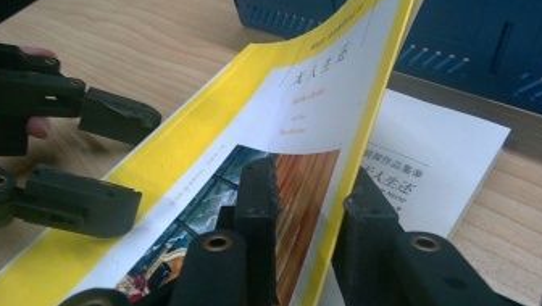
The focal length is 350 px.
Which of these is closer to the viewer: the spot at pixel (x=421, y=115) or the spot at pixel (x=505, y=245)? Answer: The spot at pixel (x=505, y=245) is the nearer one.
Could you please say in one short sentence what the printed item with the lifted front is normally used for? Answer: It is a book, which is normally used for reading.
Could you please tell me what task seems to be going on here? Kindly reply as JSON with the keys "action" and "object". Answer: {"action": "opening or lifting the cover", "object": "book"}
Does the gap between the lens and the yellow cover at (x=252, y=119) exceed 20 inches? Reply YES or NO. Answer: NO
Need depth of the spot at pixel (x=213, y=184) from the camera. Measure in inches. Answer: 6.2 inches or so.
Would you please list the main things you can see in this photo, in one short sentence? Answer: I can see a book with its cover lifted, dark gripper jaws, part of a hand, blue slotted plastic items and a wooden-looking tabletop.
